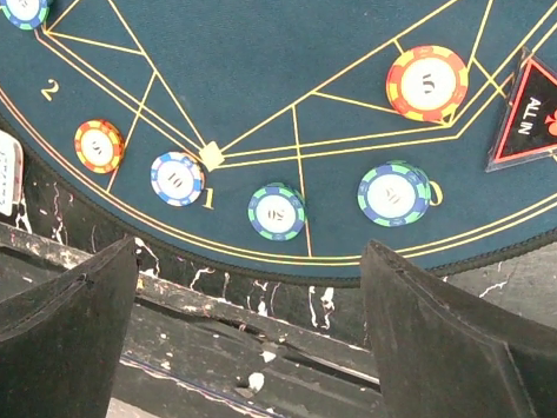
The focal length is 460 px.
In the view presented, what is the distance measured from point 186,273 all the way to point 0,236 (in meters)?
0.201

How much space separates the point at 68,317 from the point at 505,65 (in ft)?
0.843

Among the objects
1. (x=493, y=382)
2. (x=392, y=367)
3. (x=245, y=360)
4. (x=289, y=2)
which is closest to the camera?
(x=493, y=382)

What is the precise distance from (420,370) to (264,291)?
269 millimetres

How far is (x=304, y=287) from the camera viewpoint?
0.352m

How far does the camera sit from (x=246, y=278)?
36.3 cm

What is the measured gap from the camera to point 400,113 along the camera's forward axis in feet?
0.923

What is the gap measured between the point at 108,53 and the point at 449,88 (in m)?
0.228

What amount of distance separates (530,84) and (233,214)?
0.203 meters

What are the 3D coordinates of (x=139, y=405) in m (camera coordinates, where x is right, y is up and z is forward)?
(-0.137, -0.193, 0.451)

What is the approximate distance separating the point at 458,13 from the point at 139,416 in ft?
1.454

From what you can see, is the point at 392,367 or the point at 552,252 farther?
the point at 552,252

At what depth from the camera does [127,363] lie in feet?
1.422

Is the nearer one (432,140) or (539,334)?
(539,334)

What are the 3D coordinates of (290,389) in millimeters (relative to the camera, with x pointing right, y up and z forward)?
(9, -152, 396)

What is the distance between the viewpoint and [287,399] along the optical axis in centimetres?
40.1

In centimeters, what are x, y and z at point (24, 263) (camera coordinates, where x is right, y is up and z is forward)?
(-24.6, -5.3, 43.3)

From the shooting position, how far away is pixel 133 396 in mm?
448

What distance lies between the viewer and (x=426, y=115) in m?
0.256

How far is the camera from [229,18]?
0.288 metres

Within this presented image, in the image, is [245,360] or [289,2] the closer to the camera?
[289,2]

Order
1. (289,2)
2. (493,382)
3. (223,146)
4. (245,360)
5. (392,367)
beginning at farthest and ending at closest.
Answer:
(245,360) → (223,146) → (289,2) → (392,367) → (493,382)

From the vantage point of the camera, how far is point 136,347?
430 mm
